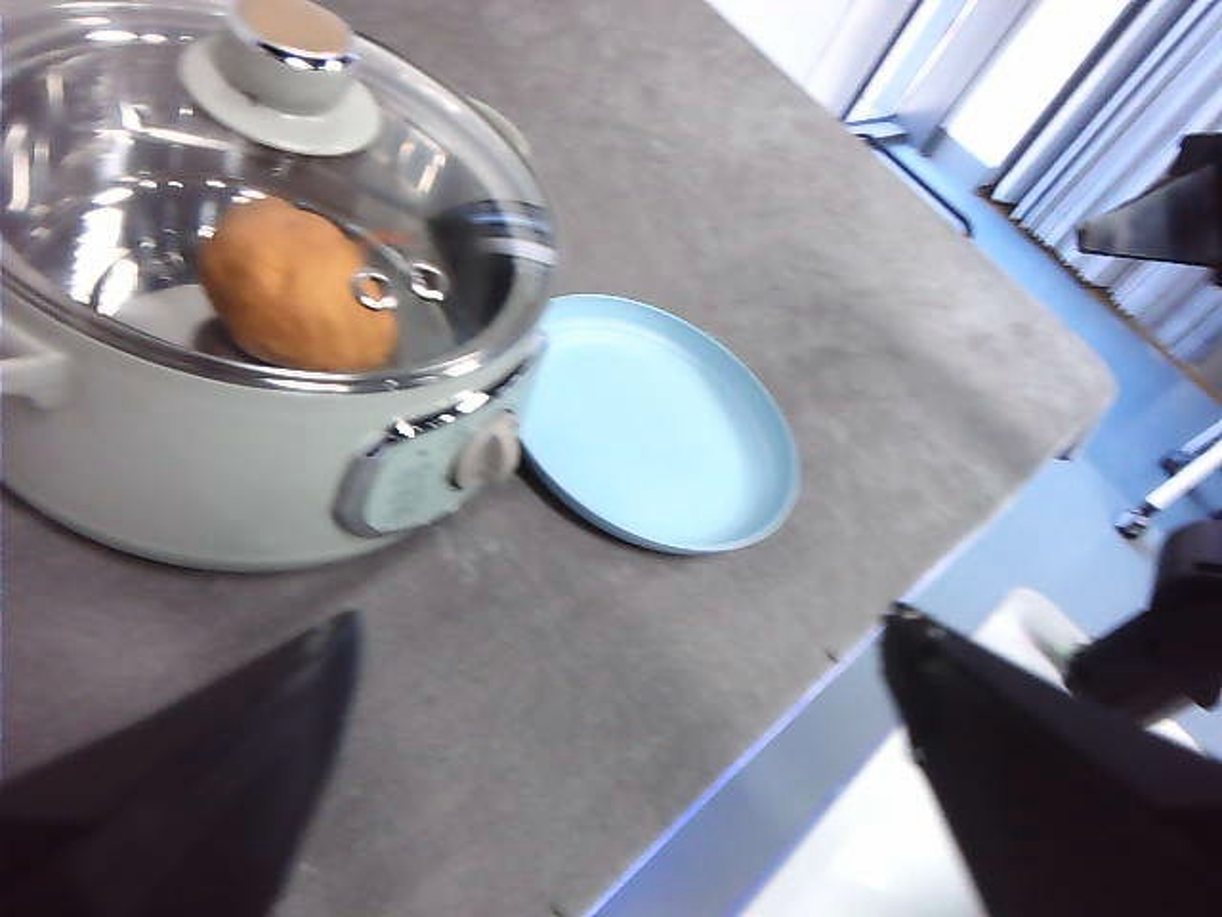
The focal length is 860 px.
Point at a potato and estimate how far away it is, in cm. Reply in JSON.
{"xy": [277, 266], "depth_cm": 35.9}
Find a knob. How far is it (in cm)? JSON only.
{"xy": [489, 457], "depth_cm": 36.9}
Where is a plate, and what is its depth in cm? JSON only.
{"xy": [655, 434], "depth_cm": 54.2}
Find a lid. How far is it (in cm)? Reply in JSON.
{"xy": [155, 115], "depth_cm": 37.8}
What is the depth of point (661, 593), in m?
0.473
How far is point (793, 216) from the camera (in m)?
0.828
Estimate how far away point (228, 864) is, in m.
0.096
